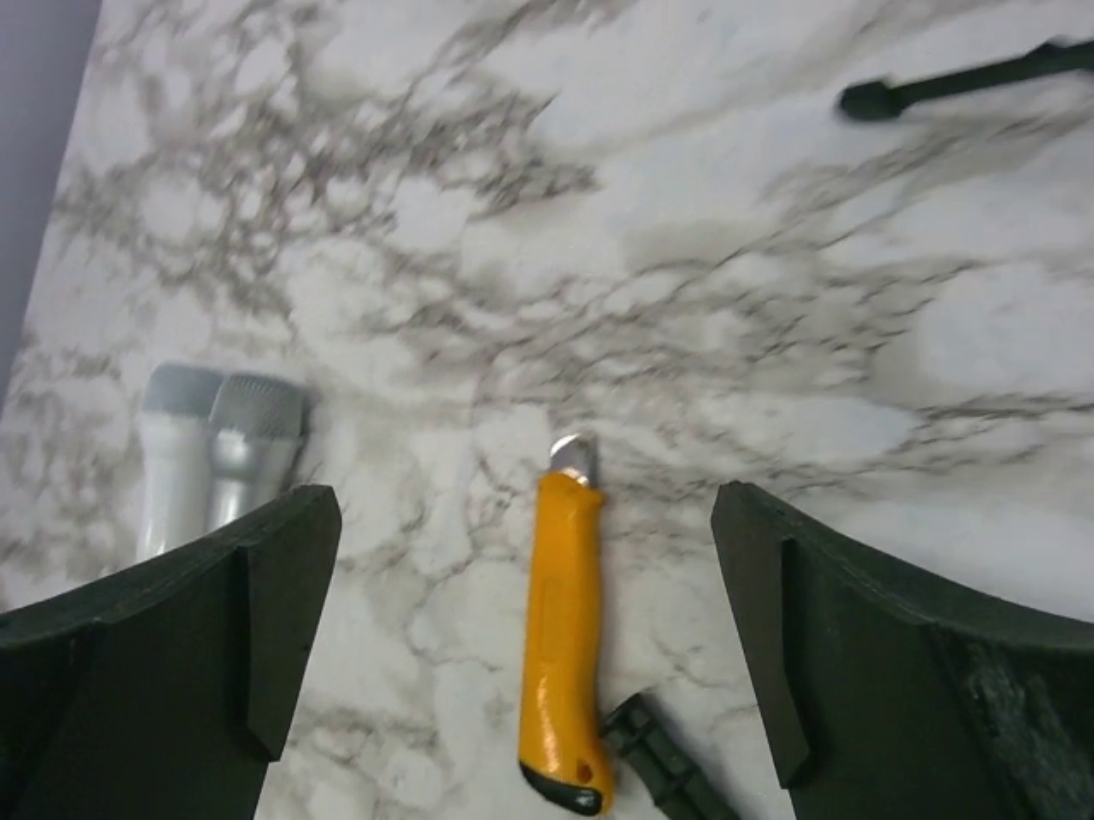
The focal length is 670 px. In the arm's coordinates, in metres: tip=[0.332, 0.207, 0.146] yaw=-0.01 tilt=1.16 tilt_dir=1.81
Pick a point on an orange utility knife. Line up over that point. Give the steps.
Orange utility knife: at (564, 634)
Spot straight below the gripper: (698, 527)
Error right in the image ≈ -0.050 m
Error up in the image ≈ -0.039 m
Image right, in the arm's axes = (cos(yaw), sin(yaw)) = (cos(-0.01), sin(-0.01)) = (1.000, -0.010)
Image up, in the arm's axes = (-sin(yaw), cos(yaw)) = (0.010, 1.000)
Move = error right * image right + error up * image up = -0.050 * (1.000, -0.010) + (-0.039) * (0.010, 1.000) = (-0.050, -0.038) m
Goal = tip + move = (0.332, 0.207) + (-0.050, -0.038) = (0.282, 0.169) m
Distance to move = sqrt((-0.050)^2 + (-0.038)^2) = 0.063 m
Already lined up (within 0.02 m)? 0.063 >= 0.02, so no
